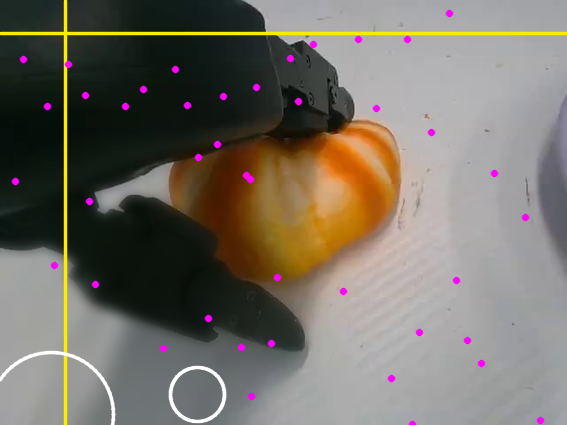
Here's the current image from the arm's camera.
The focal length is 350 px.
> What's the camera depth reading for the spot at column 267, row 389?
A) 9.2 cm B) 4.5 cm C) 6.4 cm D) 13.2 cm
D
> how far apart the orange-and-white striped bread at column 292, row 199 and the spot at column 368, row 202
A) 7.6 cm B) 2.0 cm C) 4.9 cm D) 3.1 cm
D
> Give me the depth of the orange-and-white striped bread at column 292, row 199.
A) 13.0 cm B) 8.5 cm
A
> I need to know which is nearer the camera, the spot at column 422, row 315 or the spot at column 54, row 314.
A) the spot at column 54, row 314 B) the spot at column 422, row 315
B
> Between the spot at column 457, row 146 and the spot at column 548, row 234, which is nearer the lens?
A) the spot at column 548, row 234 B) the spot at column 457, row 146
A
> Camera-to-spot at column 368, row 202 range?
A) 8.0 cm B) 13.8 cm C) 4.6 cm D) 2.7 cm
B
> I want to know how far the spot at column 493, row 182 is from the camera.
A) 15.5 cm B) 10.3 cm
A
